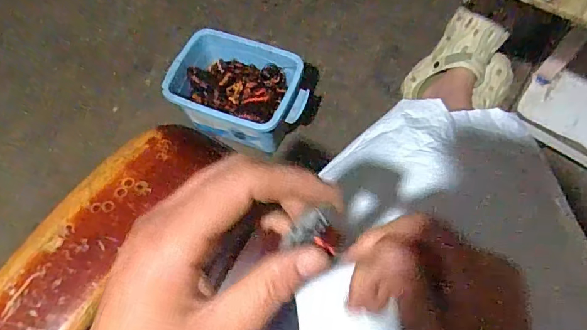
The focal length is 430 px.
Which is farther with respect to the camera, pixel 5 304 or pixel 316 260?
pixel 5 304

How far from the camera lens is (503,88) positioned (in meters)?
0.845

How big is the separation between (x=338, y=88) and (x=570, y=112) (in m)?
0.482

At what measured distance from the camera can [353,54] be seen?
3.442 ft

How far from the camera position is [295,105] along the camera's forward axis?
876mm

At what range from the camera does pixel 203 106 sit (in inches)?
34.38

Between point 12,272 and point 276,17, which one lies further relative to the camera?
point 276,17

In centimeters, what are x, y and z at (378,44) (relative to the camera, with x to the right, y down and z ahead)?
(20.6, -29.1, 104.3)

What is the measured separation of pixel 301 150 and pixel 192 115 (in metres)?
0.263

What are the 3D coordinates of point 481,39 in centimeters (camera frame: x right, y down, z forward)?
(33.8, -22.7, 77.5)

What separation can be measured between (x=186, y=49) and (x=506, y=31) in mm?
629

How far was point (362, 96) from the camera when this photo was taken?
102.1 centimetres

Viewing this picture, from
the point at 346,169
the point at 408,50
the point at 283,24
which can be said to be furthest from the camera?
the point at 283,24

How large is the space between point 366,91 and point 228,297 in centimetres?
89.6

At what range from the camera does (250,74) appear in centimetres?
93.5

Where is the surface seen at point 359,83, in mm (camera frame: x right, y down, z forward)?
(159, -196, 1030)

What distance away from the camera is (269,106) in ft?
2.937

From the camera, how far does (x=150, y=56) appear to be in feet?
3.606

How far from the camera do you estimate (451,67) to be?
78.9cm

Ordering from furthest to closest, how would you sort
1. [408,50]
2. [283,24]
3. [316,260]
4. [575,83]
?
[283,24] → [408,50] → [575,83] → [316,260]

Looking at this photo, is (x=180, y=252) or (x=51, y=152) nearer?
(x=180, y=252)

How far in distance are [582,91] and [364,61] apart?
0.455m

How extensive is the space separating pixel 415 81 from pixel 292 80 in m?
0.243
